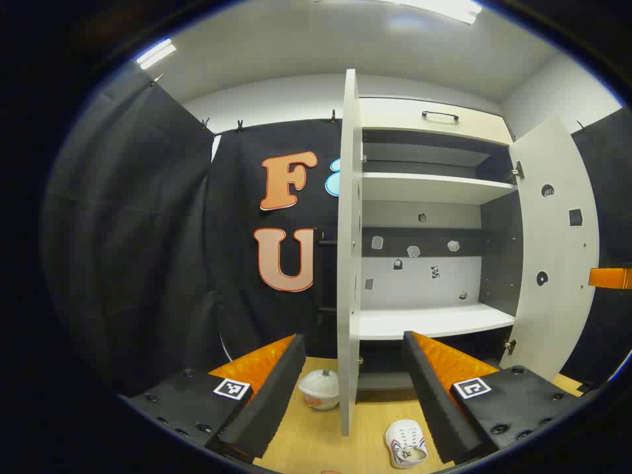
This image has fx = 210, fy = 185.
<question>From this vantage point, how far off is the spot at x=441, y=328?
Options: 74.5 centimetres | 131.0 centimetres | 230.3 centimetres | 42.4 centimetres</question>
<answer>42.4 centimetres</answer>
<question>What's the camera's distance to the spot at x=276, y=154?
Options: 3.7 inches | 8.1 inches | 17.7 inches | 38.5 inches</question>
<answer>38.5 inches</answer>
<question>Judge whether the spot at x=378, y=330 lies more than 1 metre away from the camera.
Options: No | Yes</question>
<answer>No</answer>
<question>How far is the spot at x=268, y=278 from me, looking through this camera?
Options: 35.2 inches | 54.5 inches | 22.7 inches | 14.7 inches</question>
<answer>35.2 inches</answer>
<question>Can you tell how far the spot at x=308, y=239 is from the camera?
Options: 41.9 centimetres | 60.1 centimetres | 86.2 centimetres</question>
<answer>86.2 centimetres</answer>
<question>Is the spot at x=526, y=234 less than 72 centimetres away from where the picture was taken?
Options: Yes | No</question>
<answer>Yes</answer>
